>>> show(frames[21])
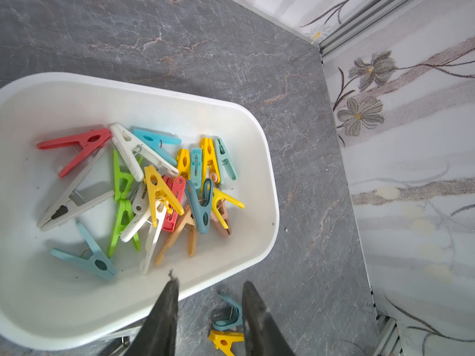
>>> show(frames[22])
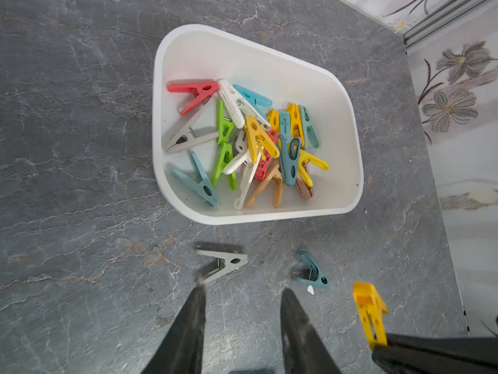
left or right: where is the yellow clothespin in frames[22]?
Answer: Right
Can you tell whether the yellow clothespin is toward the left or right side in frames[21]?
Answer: Left
